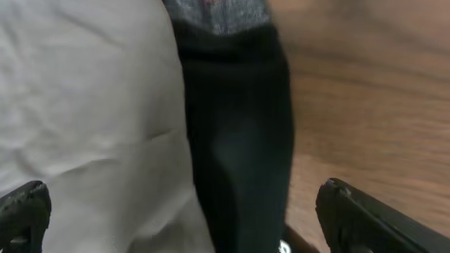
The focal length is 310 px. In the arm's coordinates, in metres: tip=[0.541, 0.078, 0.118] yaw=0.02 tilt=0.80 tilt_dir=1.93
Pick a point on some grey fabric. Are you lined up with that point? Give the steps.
Grey fabric: at (61, 110)
Spot straight below the gripper: (235, 187)
Offset right in the image ≈ -0.088 m
Offset up in the image ≈ 0.041 m
Image right, in the arm's axes = (cos(yaw), sin(yaw)) = (cos(0.02), sin(0.02)) = (1.000, 0.020)
Image up, in the arm's axes = (-sin(yaw), cos(yaw)) = (-0.020, 1.000)
Move = offset right × image right + offset up × image up = -0.088 × (1.000, 0.020) + 0.041 × (-0.020, 1.000) = (-0.089, 0.039) m
Target = tip + move = (0.541, 0.078) + (-0.089, 0.039) = (0.452, 0.117) m
Length of the move = √((-0.089)² + 0.039²) = 0.097 m
Lined up (within 0.02 m)? 0.097 ≥ 0.02, so no
